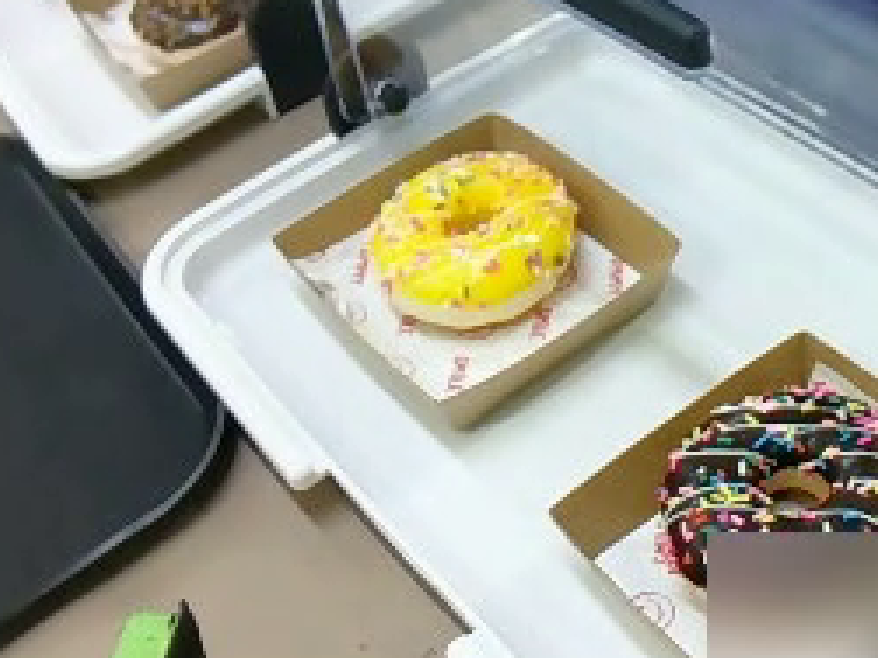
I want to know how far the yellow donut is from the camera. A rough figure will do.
Approx. 544 millimeters
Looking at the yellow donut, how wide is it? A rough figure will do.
Approx. 88 millimeters
